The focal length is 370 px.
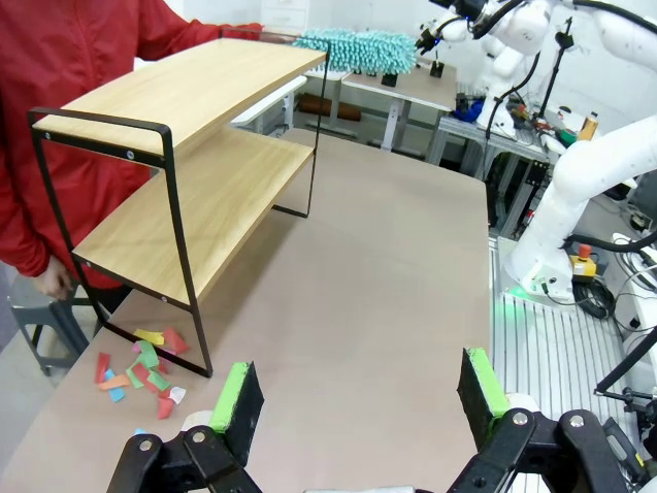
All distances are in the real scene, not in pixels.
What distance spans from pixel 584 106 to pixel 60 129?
12.833 feet

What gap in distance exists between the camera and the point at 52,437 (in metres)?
0.36

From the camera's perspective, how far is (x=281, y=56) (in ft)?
1.65

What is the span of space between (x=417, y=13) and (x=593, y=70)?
1.75m

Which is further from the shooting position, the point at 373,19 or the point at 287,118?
the point at 373,19

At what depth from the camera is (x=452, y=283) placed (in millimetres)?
684

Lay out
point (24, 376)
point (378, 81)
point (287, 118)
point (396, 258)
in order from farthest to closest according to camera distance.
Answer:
point (287, 118), point (378, 81), point (24, 376), point (396, 258)

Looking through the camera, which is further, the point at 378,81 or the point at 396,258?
the point at 378,81

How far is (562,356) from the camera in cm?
74.6

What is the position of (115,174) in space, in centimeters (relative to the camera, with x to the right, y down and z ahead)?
(-40.4, -13.7, 62.3)

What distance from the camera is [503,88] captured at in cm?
174.5

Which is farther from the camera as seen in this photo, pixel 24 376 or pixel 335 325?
pixel 24 376

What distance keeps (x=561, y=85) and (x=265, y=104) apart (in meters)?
3.04

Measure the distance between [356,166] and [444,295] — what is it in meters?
0.45

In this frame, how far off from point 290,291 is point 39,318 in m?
1.08

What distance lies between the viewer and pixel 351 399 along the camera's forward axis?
48.9cm

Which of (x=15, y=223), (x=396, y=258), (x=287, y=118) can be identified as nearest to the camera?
(x=15, y=223)

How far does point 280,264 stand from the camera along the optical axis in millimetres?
664

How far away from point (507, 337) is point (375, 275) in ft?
1.23

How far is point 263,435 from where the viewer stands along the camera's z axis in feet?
1.42

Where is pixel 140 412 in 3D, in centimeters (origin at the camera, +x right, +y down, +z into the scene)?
(-25.2, 22.0, 42.4)

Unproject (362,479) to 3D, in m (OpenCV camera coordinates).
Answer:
(0.042, 0.289, 0.403)

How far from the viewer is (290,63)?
471 millimetres
